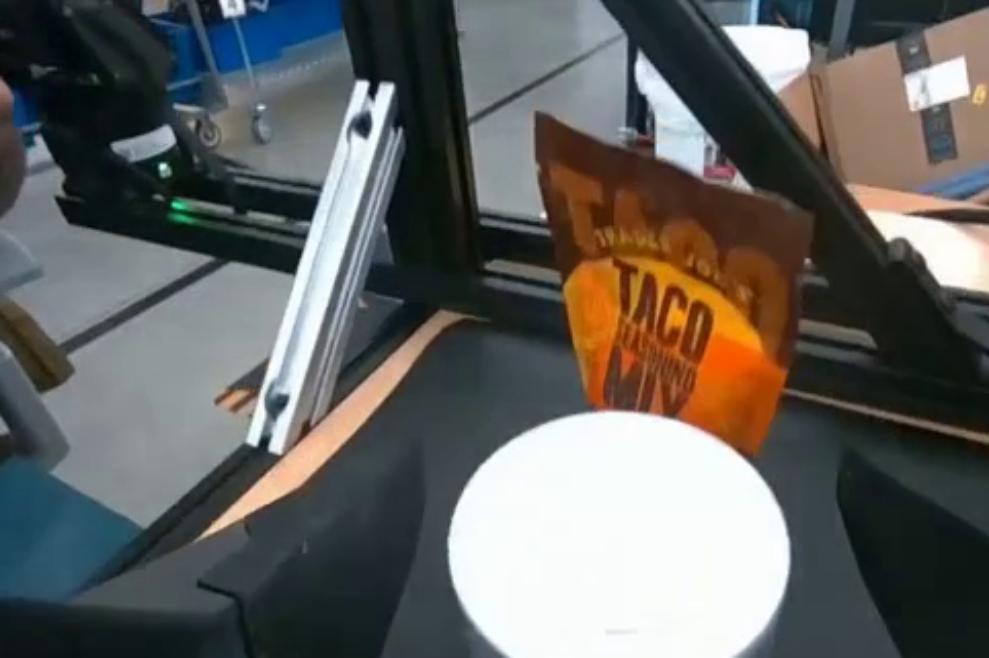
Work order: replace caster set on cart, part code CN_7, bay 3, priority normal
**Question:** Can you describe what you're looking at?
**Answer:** I see a brown and orange packet of taco seasoning standing behind a round white object on a black surface, with dark metal framing and a workshop-like space beyond.

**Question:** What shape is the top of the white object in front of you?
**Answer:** Round

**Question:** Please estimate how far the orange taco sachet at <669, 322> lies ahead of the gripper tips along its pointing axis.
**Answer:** 2.9 inches.

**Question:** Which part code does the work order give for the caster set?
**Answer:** CN_7

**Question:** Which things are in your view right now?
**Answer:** I can see a taco seasoning packet, a white round-topped object, a silver metal bar, black framing, a cardboard box and some caster wheels.

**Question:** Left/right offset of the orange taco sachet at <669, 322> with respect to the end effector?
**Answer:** Right by 0.6 inches.

